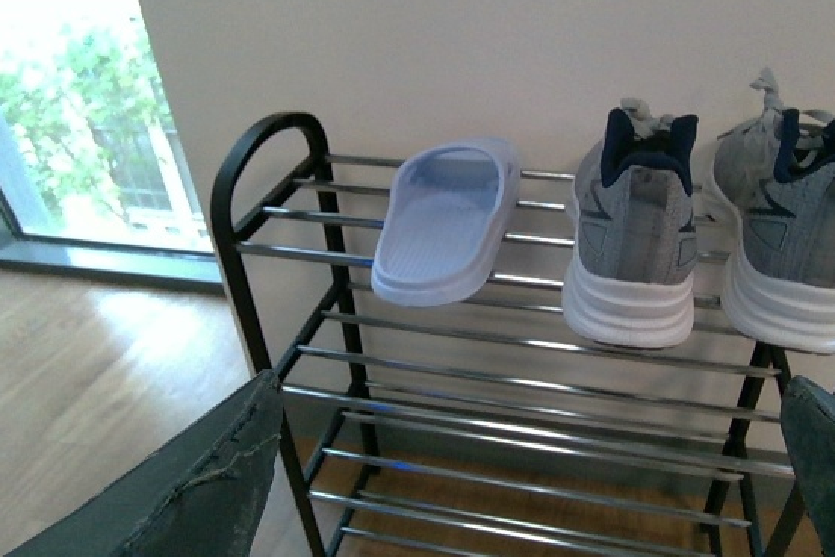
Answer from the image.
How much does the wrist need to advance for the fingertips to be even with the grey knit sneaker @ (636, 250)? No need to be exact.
9 inches
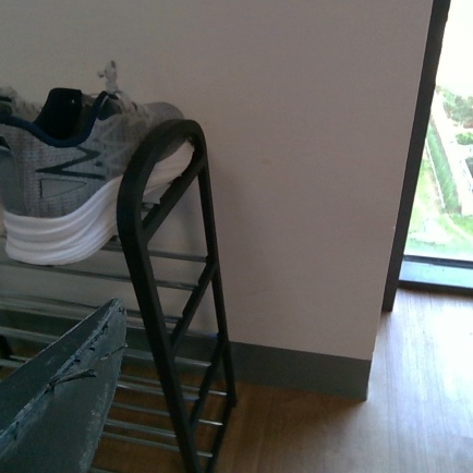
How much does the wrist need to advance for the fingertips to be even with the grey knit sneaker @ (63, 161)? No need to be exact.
9 inches
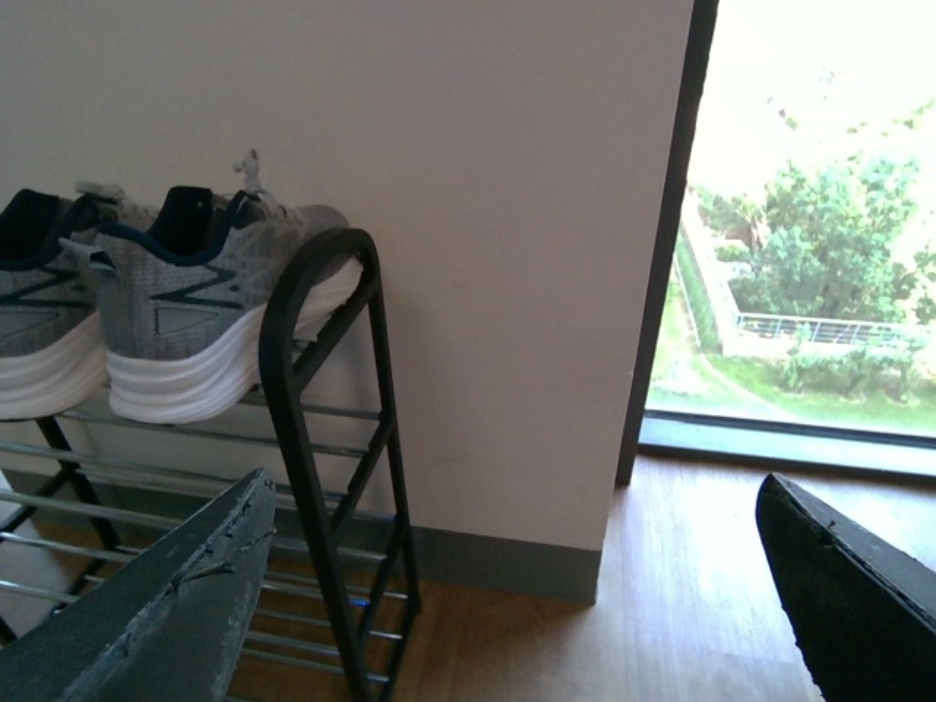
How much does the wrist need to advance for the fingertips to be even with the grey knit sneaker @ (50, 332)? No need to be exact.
10 inches
